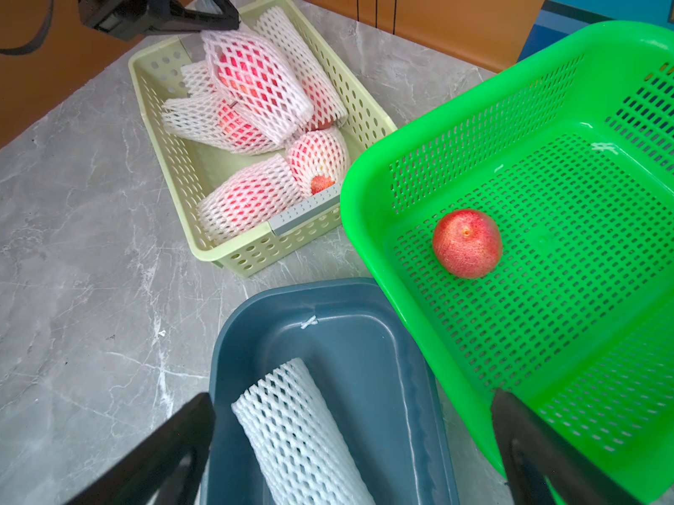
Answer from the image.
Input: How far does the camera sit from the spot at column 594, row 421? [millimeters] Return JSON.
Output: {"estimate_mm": 195}
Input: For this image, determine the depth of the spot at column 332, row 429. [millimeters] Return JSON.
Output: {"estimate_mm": 225}
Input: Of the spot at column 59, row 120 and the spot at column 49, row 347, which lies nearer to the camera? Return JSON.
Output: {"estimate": "spot at column 49, row 347"}
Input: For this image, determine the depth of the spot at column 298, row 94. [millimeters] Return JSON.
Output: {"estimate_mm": 274}
